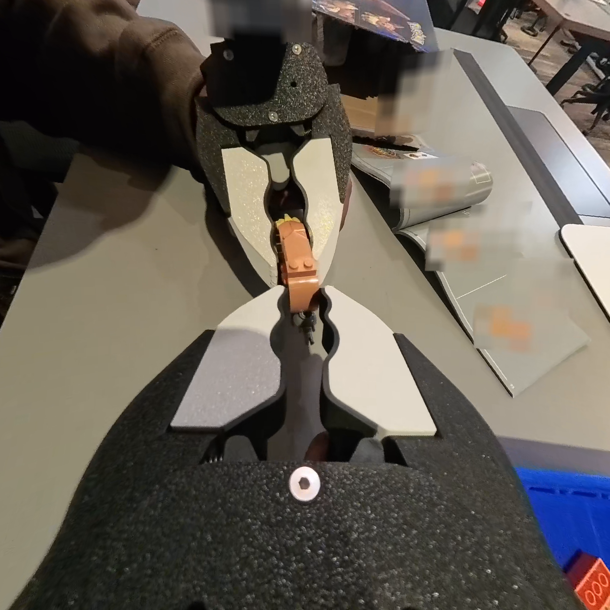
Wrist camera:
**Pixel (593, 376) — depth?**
9.8 inches.

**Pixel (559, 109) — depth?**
19.6 inches.

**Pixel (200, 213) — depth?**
9.6 inches.

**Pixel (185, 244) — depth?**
9.0 inches.

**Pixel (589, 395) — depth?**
9.4 inches.

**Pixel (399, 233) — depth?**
10.6 inches.

